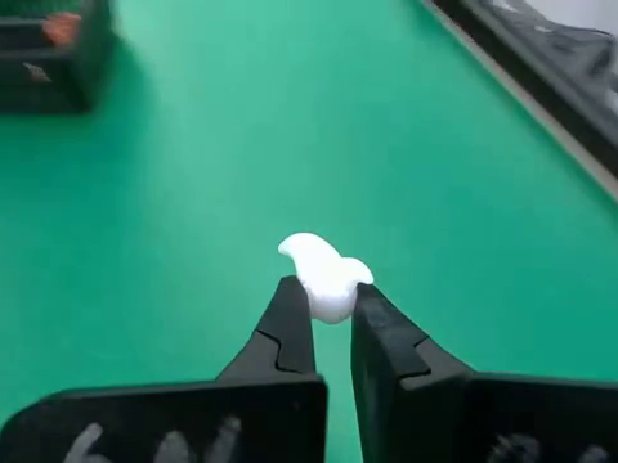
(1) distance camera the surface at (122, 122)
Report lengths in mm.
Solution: I'd say 255 millimetres.
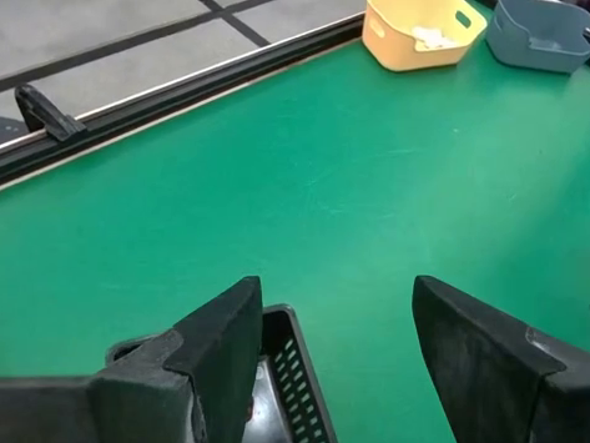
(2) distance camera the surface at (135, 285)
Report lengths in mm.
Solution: I'd say 316 millimetres.
